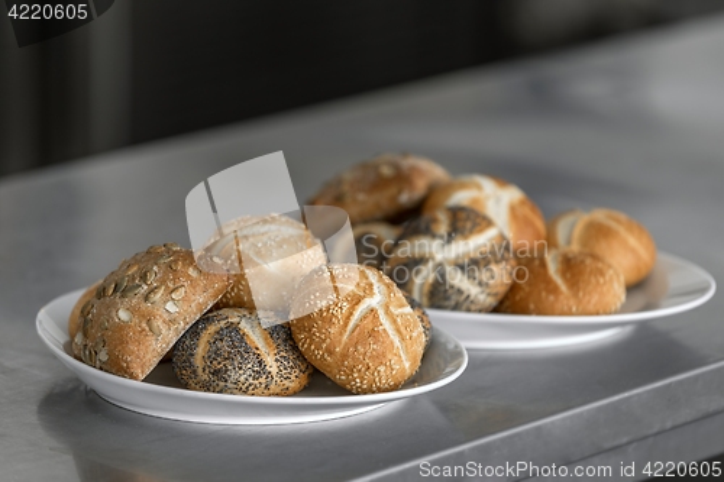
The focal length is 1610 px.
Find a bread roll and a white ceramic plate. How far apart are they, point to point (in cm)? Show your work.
Bread roll: at (144, 310), depth ≈ 104.9 cm
White ceramic plate: at (242, 406), depth ≈ 102.5 cm
Offset across the image ≈ 8.9 cm
Depth offset = 104.9 − 102.5 = 2.4 cm
Total distance = √(offset across the image² + depth offset²) = √(8.9² + 2.4²) = 9.2 cm
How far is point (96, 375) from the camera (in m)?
1.04
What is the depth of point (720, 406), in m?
1.15
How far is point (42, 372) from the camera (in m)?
1.15
